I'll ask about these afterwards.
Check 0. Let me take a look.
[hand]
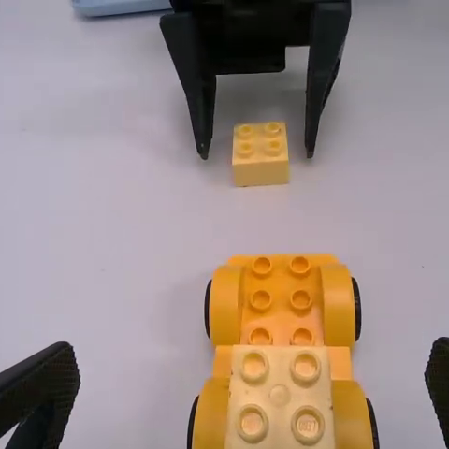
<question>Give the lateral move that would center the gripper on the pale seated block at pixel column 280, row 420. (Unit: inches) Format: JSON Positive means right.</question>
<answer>{"right_in": 0.3}</answer>
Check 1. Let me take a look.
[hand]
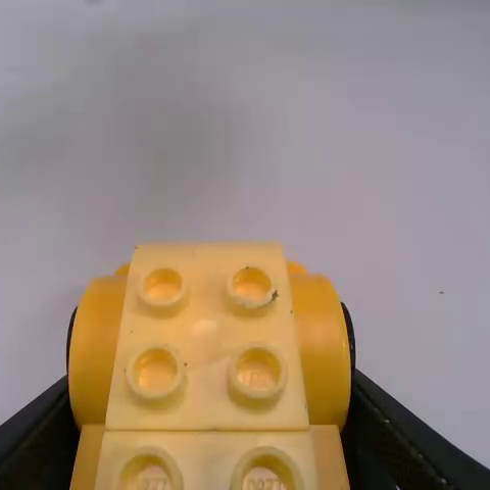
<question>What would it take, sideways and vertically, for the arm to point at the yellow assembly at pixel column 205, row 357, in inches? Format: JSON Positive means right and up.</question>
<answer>{"right_in": 0.0, "up_in": 1.1}</answer>
